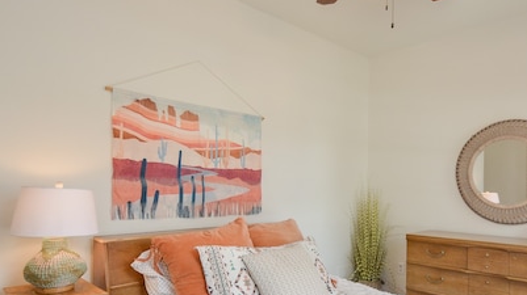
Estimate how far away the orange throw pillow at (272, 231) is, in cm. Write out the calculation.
Endpoints: (250, 237), (300, 230)
Actual size ≈ 34.7 cm
Size in pixels = √((300 − 250)² + (237 − 230)²) = 50 px
Focal length ≈ 380 px
Distance = focal length × actual size ÷ size in pixels = 380 × 34.7 ÷ 50 = 263.7 cm
